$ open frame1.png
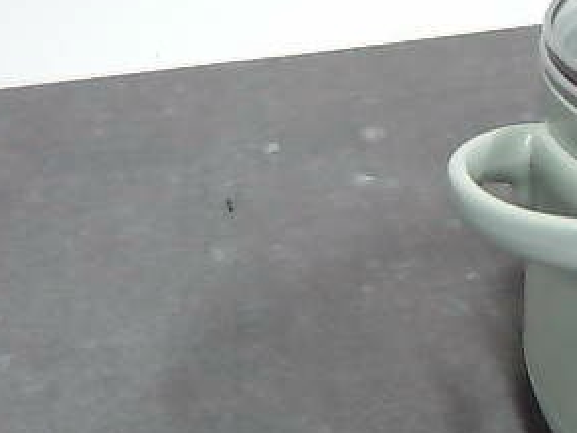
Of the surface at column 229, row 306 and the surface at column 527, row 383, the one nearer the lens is the surface at column 527, row 383.
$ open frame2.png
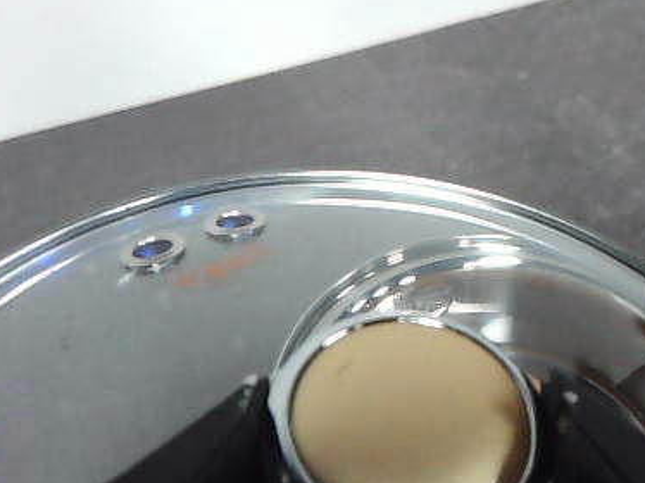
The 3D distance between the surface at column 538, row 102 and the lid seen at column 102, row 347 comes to 661 mm.
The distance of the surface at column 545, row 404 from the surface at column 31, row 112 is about 773 mm.
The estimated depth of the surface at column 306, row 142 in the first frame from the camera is 597 mm.
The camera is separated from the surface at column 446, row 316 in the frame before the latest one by 387 mm.
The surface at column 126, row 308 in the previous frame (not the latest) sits 433 mm from the camera.
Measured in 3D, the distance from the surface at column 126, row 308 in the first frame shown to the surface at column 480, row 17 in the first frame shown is 476 mm.
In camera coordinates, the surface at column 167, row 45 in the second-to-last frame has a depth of 784 mm.
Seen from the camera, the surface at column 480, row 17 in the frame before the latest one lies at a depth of 788 mm.
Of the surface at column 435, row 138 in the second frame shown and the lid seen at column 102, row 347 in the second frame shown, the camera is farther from the surface at column 435, row 138 in the second frame shown.
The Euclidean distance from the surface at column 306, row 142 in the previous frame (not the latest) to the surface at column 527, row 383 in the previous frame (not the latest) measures 294 mm.
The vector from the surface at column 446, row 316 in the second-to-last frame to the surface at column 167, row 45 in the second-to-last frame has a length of 463 mm.
